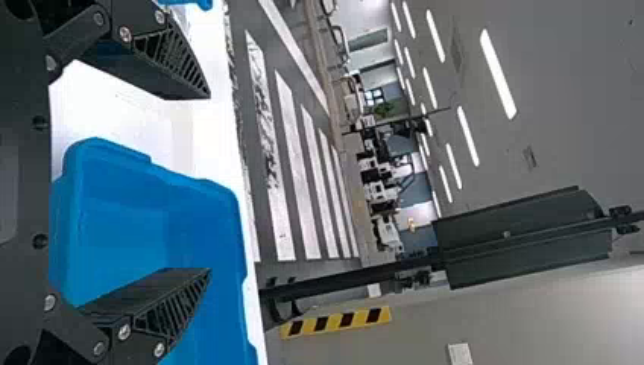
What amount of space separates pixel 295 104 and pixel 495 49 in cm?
266.7

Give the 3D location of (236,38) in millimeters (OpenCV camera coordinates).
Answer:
(-817, -1277, 2949)

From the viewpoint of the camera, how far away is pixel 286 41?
4891 mm

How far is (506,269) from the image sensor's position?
1.543 meters

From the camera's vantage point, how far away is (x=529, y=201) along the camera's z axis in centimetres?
157.5

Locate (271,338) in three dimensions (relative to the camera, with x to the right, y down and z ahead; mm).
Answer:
(-373, 1047, 2185)

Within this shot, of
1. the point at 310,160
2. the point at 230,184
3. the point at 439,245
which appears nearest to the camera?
the point at 230,184

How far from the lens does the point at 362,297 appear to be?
18.449 ft

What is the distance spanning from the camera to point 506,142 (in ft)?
15.252

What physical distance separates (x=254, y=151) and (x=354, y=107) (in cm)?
544.3

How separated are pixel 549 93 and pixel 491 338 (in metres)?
2.542

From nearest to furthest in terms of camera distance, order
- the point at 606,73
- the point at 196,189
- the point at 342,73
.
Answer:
the point at 196,189 → the point at 606,73 → the point at 342,73

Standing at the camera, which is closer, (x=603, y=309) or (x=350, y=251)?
(x=603, y=309)

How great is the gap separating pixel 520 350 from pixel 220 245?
7.304 ft

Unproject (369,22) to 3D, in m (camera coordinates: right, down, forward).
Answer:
(0.953, -3.551, 7.340)

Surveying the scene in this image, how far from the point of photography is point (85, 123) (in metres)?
0.344

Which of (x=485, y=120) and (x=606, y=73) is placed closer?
(x=606, y=73)

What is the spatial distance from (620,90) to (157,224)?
3.106 m

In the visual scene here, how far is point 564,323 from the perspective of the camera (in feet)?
6.392

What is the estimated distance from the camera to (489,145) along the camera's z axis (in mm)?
5336

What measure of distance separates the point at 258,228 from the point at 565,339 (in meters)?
2.069

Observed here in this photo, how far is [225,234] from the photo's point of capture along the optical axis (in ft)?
1.438

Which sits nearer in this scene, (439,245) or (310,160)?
(439,245)
